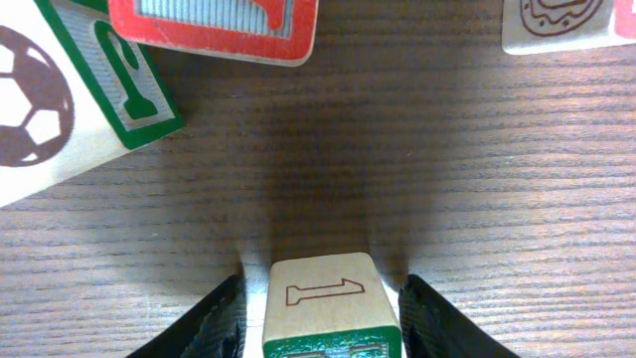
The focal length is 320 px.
Tell me the distance from the viewpoint to the surface at column 323, row 192. Give it in cm.
8.9 cm
Depth estimate for the surface at column 261, row 257, please. Give it in cm.
9.3 cm
Can you tell how far the surface at column 489, row 275 is from the camera? Give it in cm.
10.1 cm
